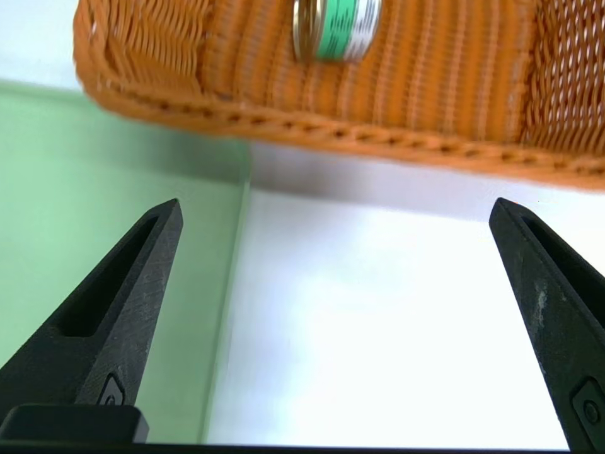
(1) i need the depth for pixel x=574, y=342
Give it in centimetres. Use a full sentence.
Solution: Pixel x=574, y=342 appears at a camera distance of 7.9 cm.
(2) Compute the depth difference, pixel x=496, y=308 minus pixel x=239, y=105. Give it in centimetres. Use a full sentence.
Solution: The front-to-back separation from pixel x=239, y=105 back to pixel x=496, y=308 is 8.0 cm.
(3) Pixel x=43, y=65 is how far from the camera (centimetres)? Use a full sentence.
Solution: The scene depth at pixel x=43, y=65 is 27.8 cm.
